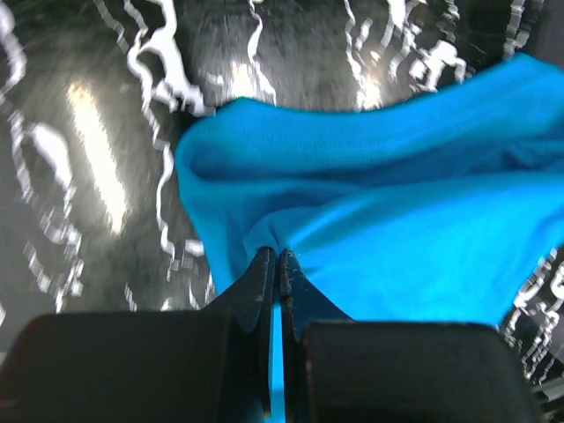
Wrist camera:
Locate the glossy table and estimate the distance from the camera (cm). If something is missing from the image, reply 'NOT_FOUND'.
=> (x=93, y=159), 14.6 cm
